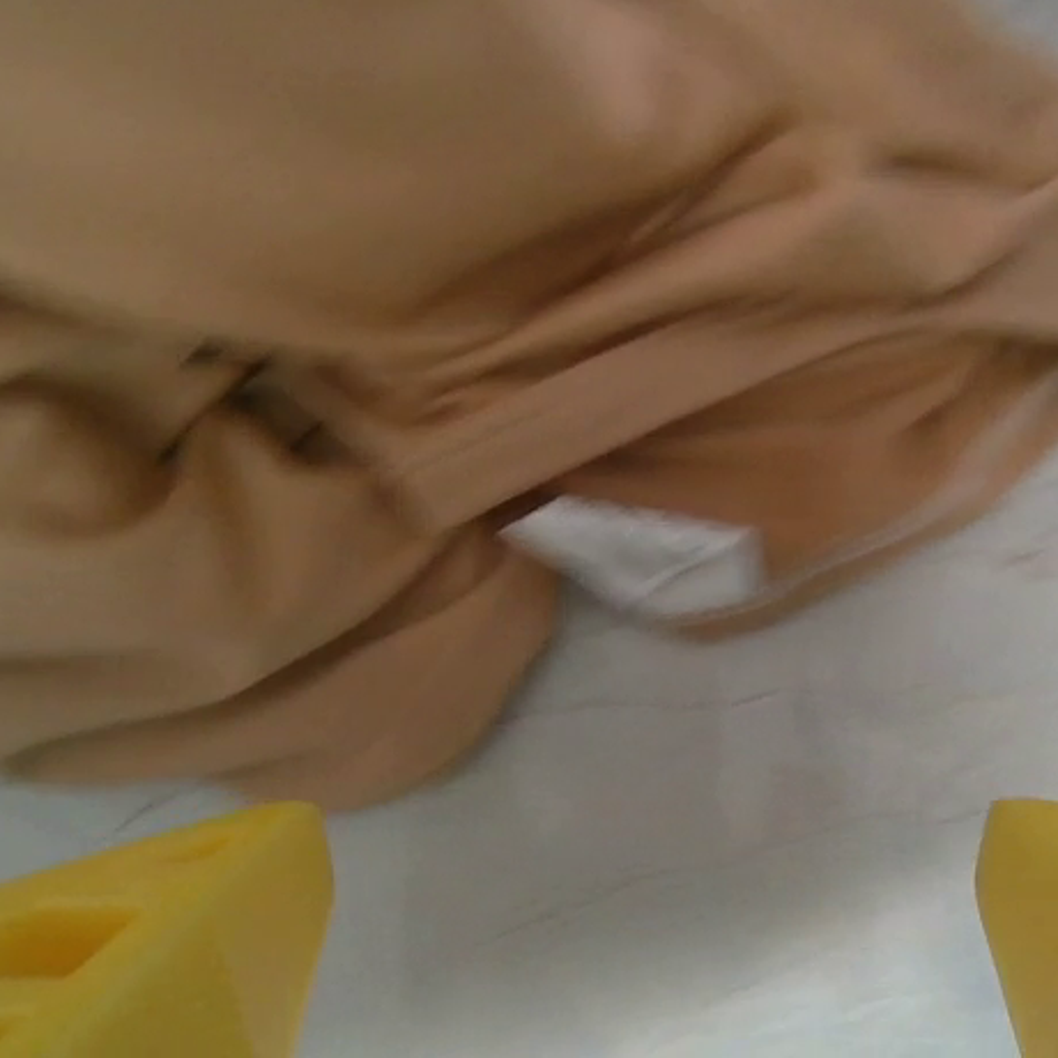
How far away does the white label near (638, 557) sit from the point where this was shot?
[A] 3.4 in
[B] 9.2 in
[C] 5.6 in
[C]
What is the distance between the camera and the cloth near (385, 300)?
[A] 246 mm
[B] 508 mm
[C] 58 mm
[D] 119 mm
[D]
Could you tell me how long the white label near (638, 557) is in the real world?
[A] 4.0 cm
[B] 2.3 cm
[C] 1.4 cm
[A]
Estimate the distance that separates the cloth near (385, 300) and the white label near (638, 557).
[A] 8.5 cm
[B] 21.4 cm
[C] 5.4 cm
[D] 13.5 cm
[C]
